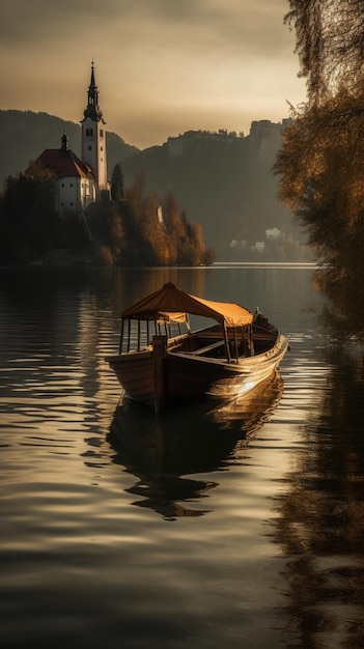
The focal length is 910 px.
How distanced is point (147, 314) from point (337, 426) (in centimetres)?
768

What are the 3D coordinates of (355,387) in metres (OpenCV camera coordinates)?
(5.47, 1.98, 28.84)

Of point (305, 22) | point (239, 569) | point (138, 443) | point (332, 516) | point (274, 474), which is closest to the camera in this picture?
point (239, 569)

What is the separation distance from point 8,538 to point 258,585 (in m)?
3.50

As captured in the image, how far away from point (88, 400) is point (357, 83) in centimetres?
1080

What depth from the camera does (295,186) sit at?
89.2ft

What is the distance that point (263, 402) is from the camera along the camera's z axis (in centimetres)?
2545

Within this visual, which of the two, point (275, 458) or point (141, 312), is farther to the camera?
point (141, 312)

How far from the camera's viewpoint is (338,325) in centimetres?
3434

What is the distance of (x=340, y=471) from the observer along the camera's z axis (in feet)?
53.9

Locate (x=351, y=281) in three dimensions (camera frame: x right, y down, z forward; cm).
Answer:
(553, -141, 2989)

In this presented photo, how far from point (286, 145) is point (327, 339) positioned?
52.8 feet

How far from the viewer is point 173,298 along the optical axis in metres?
25.1

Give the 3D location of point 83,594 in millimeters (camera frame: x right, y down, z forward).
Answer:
(-1061, 2910, 9836)

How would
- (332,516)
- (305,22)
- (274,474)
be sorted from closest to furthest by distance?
(332,516) < (274,474) < (305,22)

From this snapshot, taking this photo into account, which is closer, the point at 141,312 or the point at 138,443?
the point at 138,443

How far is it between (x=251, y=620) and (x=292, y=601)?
0.66 meters

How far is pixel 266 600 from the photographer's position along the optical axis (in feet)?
32.0

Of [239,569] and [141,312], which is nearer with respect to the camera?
[239,569]

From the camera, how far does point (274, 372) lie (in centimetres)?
3212

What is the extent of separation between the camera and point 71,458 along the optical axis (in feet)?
55.5

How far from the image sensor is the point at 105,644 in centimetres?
867

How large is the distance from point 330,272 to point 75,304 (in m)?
37.2
